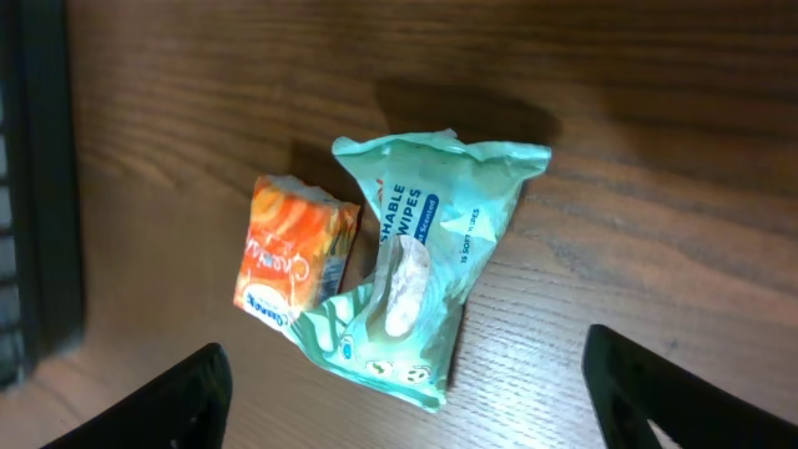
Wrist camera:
With the picture turned half a revolution, where would the gripper lie relative to the orange packet at pixel (303, 223), left or right?
Answer:
left
If a robot asked for the rightmost of the orange packet at pixel (303, 223) and the green wipes pack picked the orange packet at pixel (303, 223), did it make a mistake?
Answer:
yes
